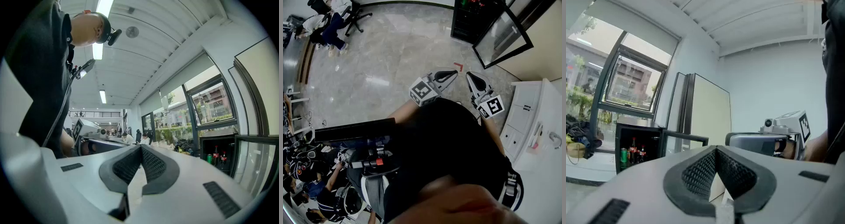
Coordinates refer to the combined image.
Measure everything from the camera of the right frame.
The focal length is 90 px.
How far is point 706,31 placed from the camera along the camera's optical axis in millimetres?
1512

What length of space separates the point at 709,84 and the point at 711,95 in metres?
0.178

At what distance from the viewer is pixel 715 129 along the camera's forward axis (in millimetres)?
1336

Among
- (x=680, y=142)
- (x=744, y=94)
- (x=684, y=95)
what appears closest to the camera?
(x=680, y=142)

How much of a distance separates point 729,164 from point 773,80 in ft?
5.424

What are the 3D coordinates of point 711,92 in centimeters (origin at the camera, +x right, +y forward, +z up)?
(8.7, 138.4, 30.5)

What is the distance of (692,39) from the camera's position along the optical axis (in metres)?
1.445

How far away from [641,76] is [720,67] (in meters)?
1.642

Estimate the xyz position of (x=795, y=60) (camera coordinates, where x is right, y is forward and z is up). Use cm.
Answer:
(145.2, 95.5, 81.1)

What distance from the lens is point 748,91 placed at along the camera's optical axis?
59.23 inches

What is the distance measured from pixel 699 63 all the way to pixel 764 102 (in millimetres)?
1381

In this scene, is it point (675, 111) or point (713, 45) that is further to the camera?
point (713, 45)

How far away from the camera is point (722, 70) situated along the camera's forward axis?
1959 mm

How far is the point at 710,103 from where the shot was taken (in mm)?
1344

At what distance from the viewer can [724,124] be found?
1515 mm

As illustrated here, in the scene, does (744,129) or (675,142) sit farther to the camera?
(744,129)

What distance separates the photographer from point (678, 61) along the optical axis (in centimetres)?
135.1
